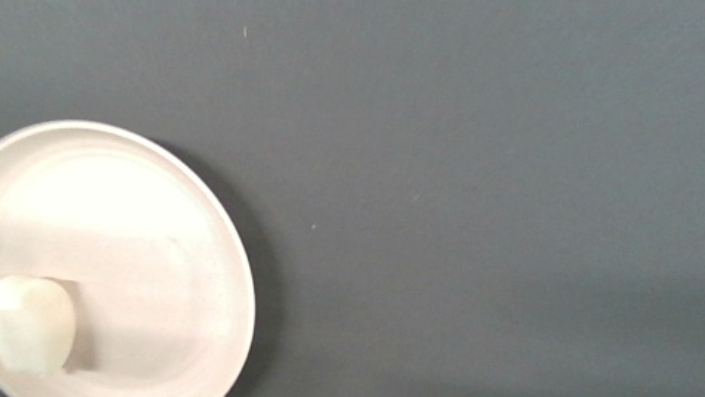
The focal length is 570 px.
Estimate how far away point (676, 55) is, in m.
0.28
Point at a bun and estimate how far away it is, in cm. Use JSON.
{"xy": [31, 323], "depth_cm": 34.7}
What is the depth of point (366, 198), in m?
0.32
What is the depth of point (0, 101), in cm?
34.5
